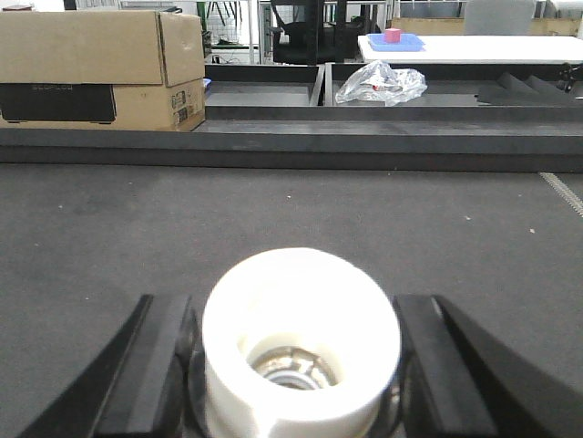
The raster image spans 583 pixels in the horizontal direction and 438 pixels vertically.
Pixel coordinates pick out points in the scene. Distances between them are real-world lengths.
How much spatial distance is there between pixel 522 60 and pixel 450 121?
2.801ft

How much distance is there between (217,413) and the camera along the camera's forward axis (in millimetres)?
92

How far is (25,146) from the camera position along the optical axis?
91.8 centimetres

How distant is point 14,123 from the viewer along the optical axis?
0.915 meters

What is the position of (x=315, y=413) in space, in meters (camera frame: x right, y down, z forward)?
(0.004, 0.038, 0.082)

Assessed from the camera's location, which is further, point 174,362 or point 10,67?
point 10,67

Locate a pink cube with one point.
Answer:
(392, 35)

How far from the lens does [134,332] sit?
9.2 centimetres

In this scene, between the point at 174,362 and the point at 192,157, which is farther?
the point at 192,157

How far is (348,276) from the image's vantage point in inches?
4.54

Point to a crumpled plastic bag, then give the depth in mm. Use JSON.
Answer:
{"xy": [382, 84], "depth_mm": 1491}

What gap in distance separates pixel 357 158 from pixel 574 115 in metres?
0.685

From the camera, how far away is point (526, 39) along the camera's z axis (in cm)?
209.9

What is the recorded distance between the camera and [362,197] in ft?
2.645

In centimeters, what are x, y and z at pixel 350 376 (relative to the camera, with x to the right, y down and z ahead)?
(1.3, 3.7, 9.8)

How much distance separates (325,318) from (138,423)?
55mm

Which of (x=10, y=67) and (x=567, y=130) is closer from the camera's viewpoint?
(x=10, y=67)

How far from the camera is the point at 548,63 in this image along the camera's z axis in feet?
5.665

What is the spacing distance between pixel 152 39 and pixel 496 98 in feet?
3.990
